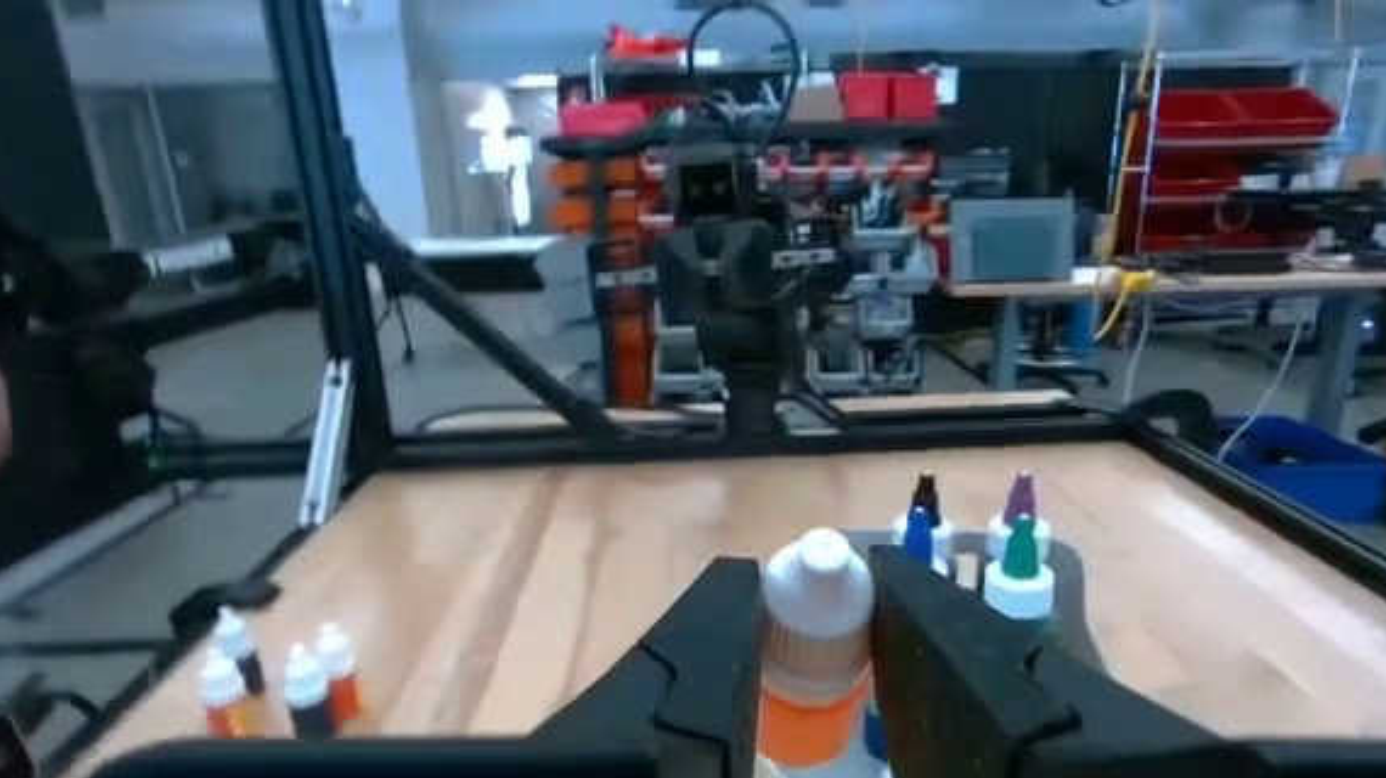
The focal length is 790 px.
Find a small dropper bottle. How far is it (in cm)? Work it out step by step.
Position in the image: (334, 647)
Edge pixels: (327, 623), (352, 717)
Size in the image = √((352 - 327)² + (717 - 623)²) = 97 px
Actual size ≈ 5.0 cm
Depth = focal length · actual size / size in the image = 790 · 5.0 / 97 = 40.7 cm
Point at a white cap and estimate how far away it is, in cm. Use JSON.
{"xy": [222, 677], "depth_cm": 37.3}
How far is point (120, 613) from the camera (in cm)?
210.4
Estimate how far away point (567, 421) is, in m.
0.77
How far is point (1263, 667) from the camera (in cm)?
42.1
